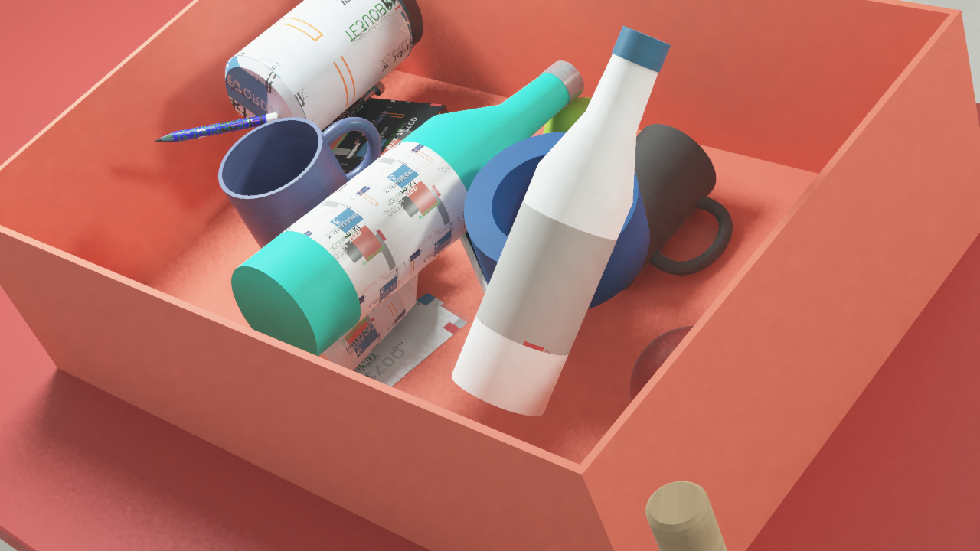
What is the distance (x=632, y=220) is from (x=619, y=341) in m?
0.139

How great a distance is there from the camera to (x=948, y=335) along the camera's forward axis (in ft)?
3.541

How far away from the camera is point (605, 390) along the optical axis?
1.134 meters

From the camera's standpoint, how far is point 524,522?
95.0 centimetres

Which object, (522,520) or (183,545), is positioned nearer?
(522,520)

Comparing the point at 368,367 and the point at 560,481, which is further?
the point at 368,367

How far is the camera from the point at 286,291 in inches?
40.96

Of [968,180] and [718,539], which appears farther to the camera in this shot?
[968,180]

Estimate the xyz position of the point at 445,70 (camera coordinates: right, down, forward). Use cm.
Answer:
(-3.8, -17.5, 145.0)

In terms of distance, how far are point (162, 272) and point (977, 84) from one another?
1715mm

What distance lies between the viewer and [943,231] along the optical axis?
1.096 metres

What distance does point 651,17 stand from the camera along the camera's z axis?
1224 millimetres

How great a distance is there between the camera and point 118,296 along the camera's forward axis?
1128 millimetres

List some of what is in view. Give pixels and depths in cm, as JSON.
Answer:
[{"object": "bottle", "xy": [561, 240], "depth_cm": 97.4}, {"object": "pen", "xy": [218, 128], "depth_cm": 130.1}]

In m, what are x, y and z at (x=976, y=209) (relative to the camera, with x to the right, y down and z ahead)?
(0.323, -0.044, 1.124)

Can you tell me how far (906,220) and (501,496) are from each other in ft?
1.040

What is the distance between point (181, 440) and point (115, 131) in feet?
0.847

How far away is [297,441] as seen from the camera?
1.100 meters
